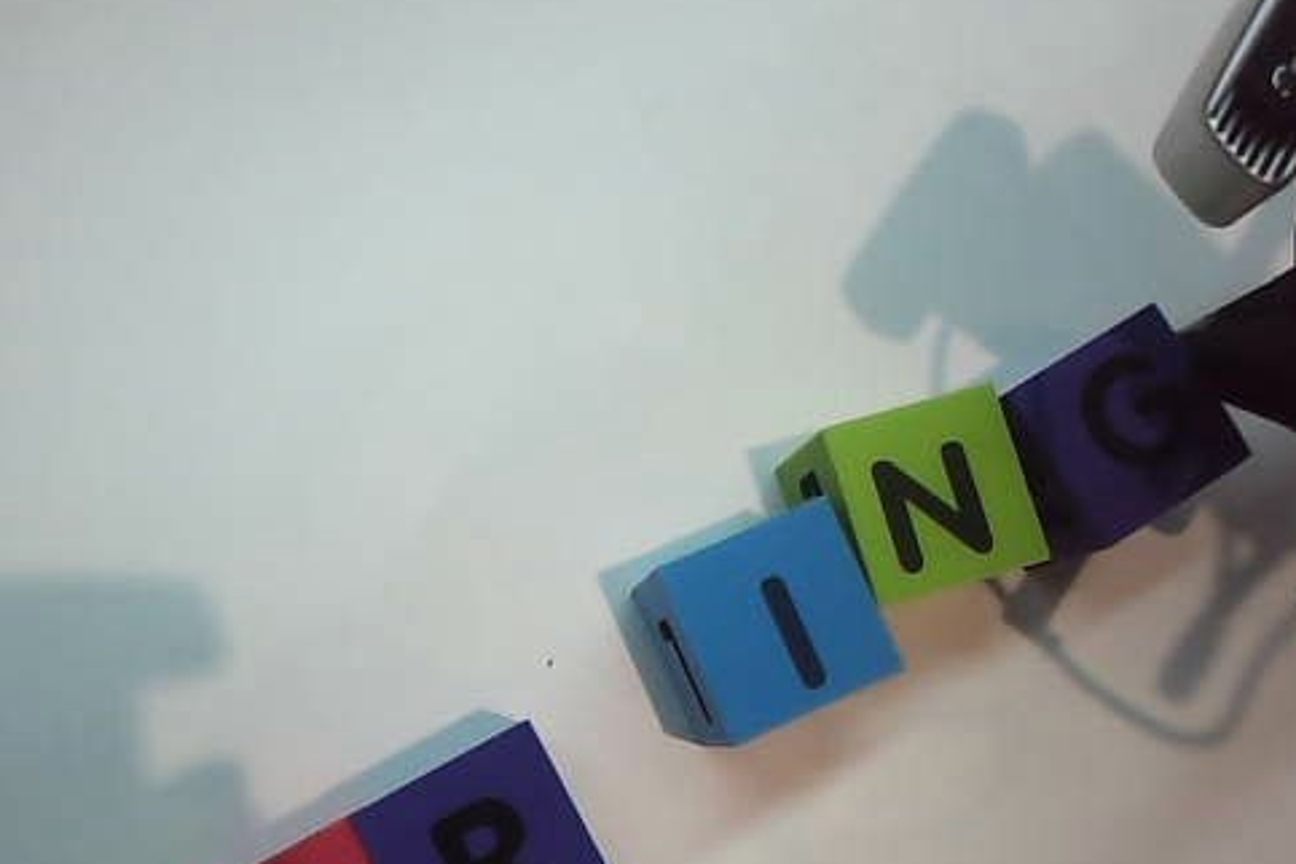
Width of the blue block at (766,621) greater than 8.7 centimetres?
No.

What depth does the camera see the blue block at (766,621) at? Tell me briefly.
The blue block at (766,621) has a depth from the camera of 31.6 centimetres.

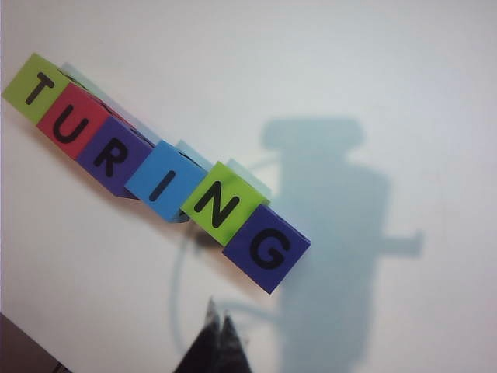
Width of the purple block at (266,246) greater than 7.4 centimetres?
No.

What depth does the camera see the purple block at (266,246) at? Tell me briefly.
The purple block at (266,246) has a depth from the camera of 27.3 centimetres.

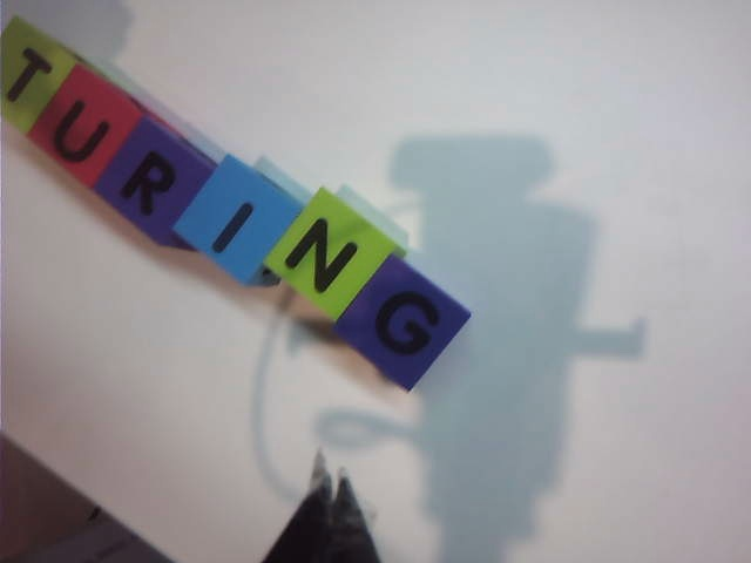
Width of the light blue block at (238,216) greater than 11 centimetres?
No.

What depth does the camera see the purple block at (403,319) at? Tell me briefly.
The purple block at (403,319) has a depth from the camera of 26.0 centimetres.

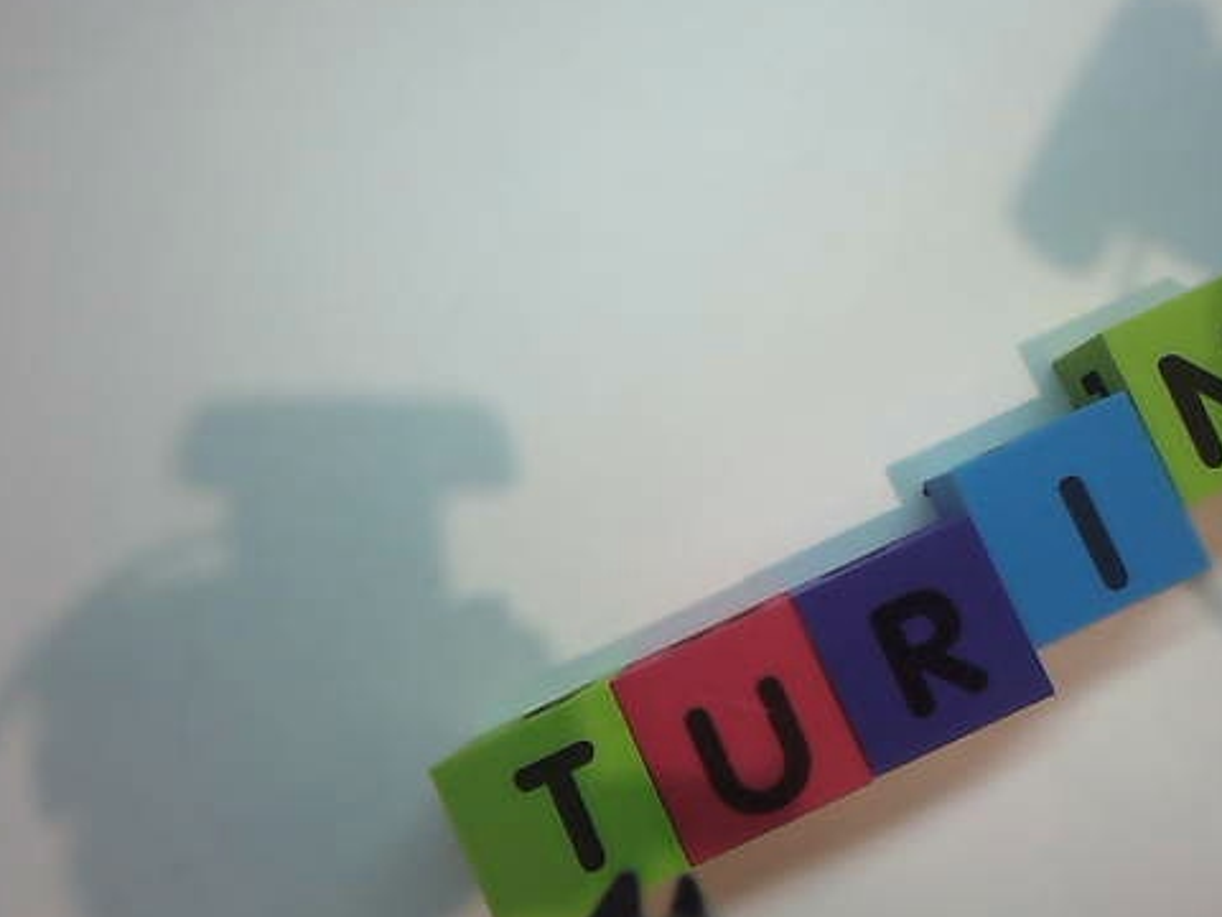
What depth does the camera see the blue block at (1075,505) at? Tell me briefly.
The blue block at (1075,505) has a depth from the camera of 29.5 centimetres.

